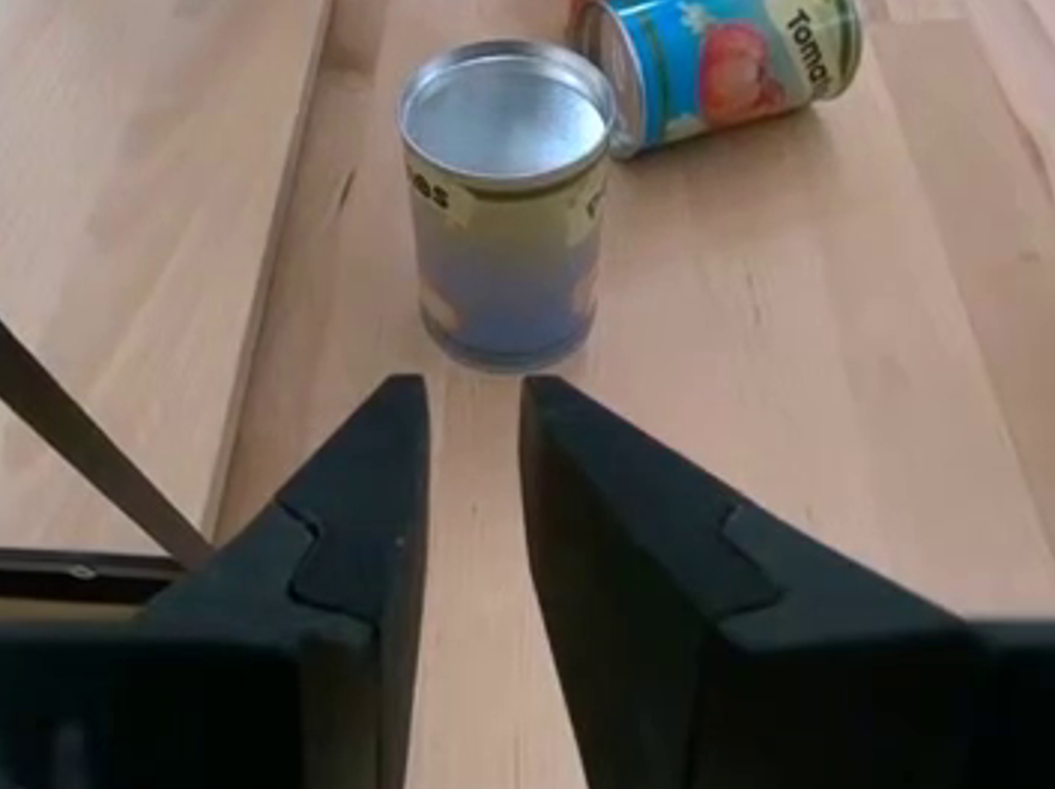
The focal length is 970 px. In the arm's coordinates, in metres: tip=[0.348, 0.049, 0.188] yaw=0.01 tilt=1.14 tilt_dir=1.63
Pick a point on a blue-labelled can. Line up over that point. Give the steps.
Blue-labelled can: pixel (724, 43)
Going straight down, the gripper lands: below the picture
Gap right in the picture ≈ 0.107 m
Gap up in the picture ≈ 0.267 m
Picture right, in the arm's axes = (cos(yaw), sin(yaw)) = (cos(0.01), sin(0.01)) = (1.000, 0.010)
Picture up, in the arm's axes = (-sin(yaw), cos(yaw)) = (-0.010, 1.000)
Move = gap right × picture right + gap up × picture up = 0.107 × (1.000, 0.010) + 0.267 × (-0.010, 1.000) = (0.104, 0.268) m
New position = tip + move = (0.348, 0.049) + (0.104, 0.268) = (0.452, 0.317) m
Length of the move = √(0.104² + 0.268²) = 0.287 m
Lined up to begin with (within 0.02 m)? 0.287 ≥ 0.02, so no
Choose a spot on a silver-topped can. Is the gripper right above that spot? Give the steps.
Silver-topped can: pixel (506, 213)
Going straight down, the gripper lands: below the picture
Gap right in the picture ≈ 0.013 m
Gap up in the picture ≈ 0.155 m
Picture right, in the arm's axes = (cos(yaw), sin(yaw)) = (cos(0.01), sin(0.01)) = (1.000, 0.010)
Picture up, in the arm's axes = (-sin(yaw), cos(yaw)) = (-0.010, 1.000)
Move = gap right × picture right + gap up × picture up = 0.013 × (1.000, 0.010) + 0.155 × (-0.010, 1.000) = (0.011, 0.155) m
New position = tip + move = (0.348, 0.049) + (0.011, 0.155) = (0.359, 0.204) m
Length of the move = √(0.011² + 0.155²) = 0.155 m
Lined up (within 0.02 m)? 0.155 ≥ 0.02, so no
